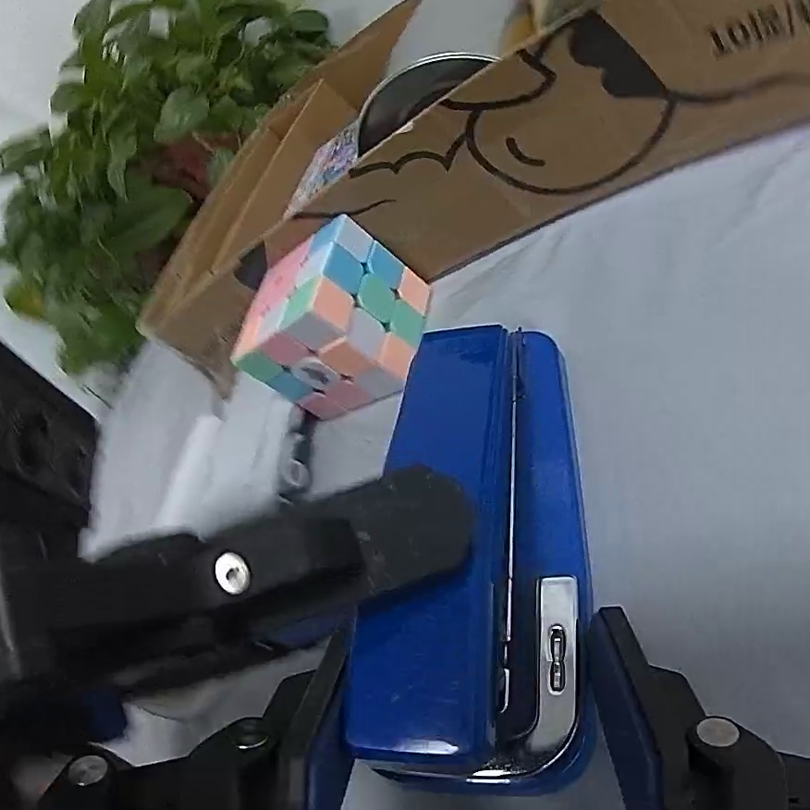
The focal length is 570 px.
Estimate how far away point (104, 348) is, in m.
0.603
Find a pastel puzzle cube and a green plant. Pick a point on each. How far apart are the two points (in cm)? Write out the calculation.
Pastel puzzle cube: at (334, 323), depth ≈ 19.6 cm
Green plant: at (149, 89), depth ≈ 41.1 cm
Offset across the image ≈ 45.1 cm
Depth offset = 41.1 - 19.6 = 21.5 cm
Distance = √(offset across the image² + depth offset²) = √(45.1² + 21.5²) = 50.0 cm
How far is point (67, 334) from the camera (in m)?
0.590
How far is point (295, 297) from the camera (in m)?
0.204
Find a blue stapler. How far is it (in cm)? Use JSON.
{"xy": [468, 694], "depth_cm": 9.4}
